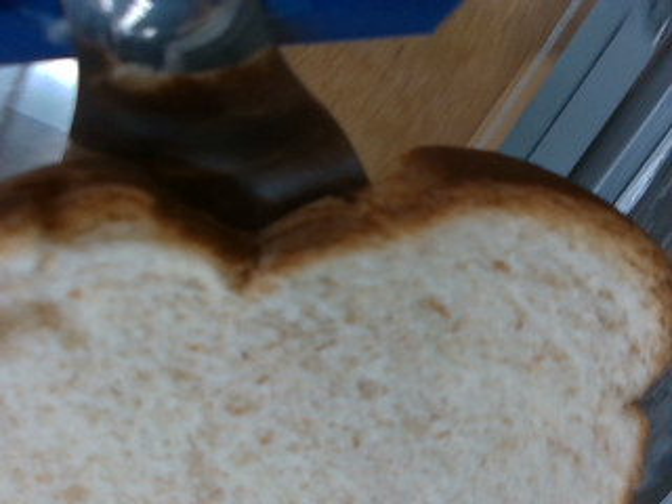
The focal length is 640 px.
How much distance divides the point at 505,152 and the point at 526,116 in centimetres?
1.2

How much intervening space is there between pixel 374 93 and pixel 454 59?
1.34 inches

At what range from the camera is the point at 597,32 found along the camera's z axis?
193 mm

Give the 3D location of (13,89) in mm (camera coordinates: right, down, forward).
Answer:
(-118, -57, 230)

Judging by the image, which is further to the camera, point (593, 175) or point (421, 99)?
point (421, 99)

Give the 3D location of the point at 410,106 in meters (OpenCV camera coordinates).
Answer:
(0.026, -0.058, 0.259)

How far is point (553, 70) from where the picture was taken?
0.646ft

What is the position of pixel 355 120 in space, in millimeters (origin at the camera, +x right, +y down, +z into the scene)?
(4, -52, 258)

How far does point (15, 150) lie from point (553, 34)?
19.2 cm

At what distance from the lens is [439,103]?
261 mm

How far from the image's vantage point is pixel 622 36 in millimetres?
190

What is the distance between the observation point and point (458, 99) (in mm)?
261

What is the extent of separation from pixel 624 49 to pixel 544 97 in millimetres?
26

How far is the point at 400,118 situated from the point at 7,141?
149mm

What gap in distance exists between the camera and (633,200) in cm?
18.9

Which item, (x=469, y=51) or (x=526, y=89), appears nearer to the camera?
(x=526, y=89)

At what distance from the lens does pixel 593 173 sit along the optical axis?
0.20 m

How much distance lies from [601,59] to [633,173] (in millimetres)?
35

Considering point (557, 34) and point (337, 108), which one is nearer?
point (557, 34)

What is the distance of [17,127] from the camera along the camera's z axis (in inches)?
9.30

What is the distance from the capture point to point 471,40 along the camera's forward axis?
25.3 centimetres
